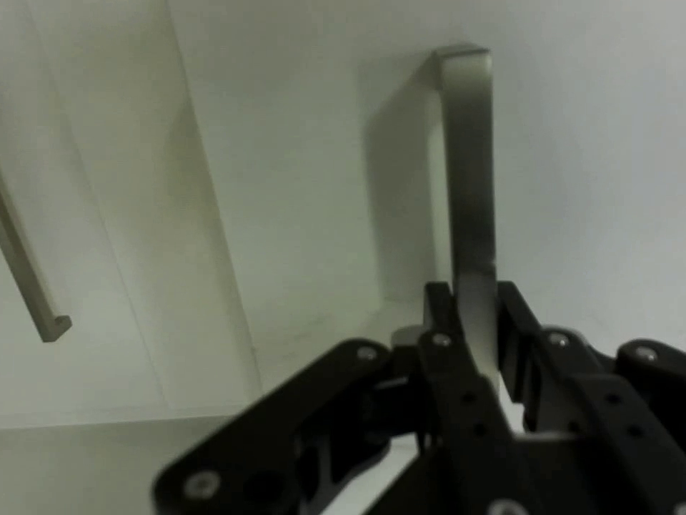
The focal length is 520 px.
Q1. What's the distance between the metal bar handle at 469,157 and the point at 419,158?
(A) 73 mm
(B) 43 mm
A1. B

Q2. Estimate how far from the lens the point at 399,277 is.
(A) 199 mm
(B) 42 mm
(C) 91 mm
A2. A

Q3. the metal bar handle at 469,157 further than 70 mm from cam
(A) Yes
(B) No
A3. A

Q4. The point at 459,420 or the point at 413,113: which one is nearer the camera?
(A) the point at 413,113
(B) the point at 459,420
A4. B

